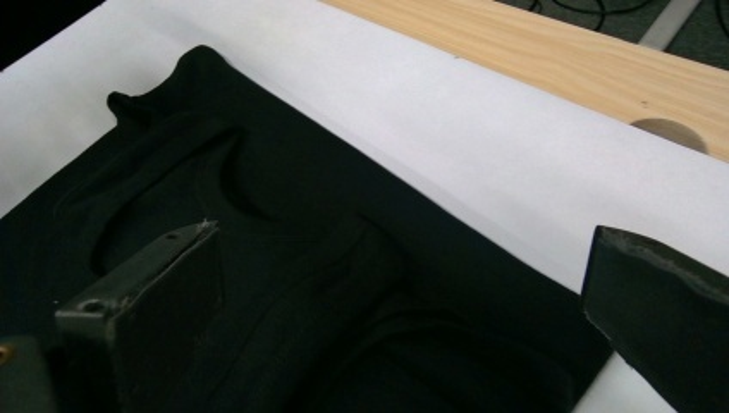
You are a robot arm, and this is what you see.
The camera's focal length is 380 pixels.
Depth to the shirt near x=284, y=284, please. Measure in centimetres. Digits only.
21.7
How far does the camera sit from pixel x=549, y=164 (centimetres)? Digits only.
22.7
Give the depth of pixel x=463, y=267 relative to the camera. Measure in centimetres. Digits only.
20.0
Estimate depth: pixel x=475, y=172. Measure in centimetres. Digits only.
23.4
